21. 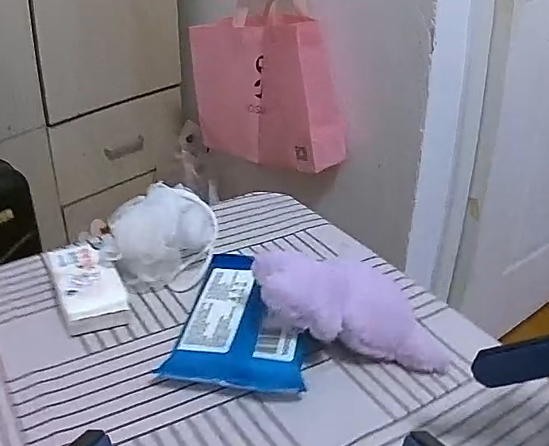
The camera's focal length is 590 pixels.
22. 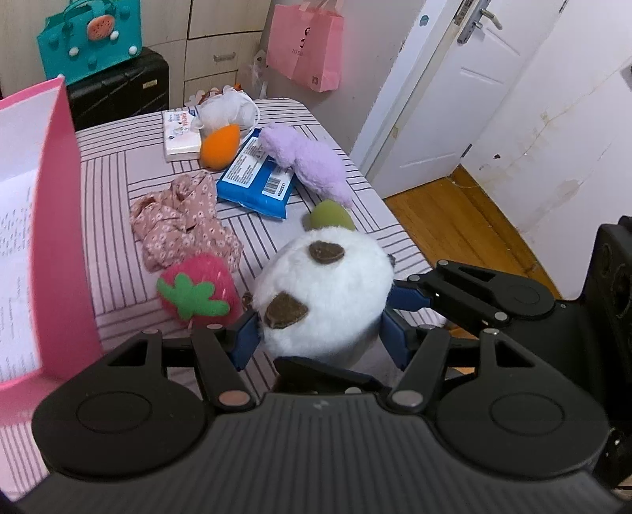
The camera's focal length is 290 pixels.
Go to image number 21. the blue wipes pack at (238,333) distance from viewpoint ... 0.337 m
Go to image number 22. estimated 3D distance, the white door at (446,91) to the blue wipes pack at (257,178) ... 0.897 m
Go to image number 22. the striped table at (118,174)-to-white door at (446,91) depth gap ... 0.602 m
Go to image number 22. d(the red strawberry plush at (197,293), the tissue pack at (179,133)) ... 0.204 m
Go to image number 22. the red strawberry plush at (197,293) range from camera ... 0.193 m
